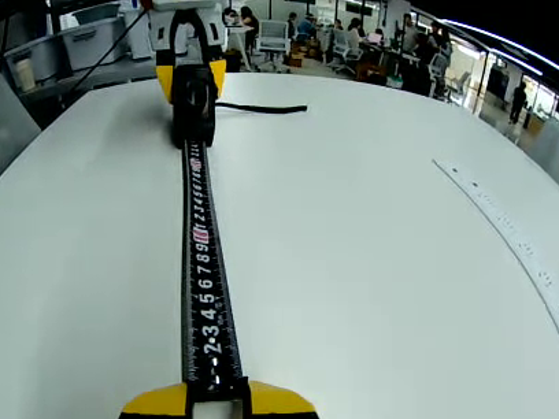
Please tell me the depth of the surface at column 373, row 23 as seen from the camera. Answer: 195.4 in.
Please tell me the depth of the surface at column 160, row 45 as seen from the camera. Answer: 11.4 in.
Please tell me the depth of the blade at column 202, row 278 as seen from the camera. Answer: 6.1 in.
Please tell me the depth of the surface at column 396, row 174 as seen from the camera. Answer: 12.0 in.
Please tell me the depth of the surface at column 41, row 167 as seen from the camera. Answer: 10.1 in.
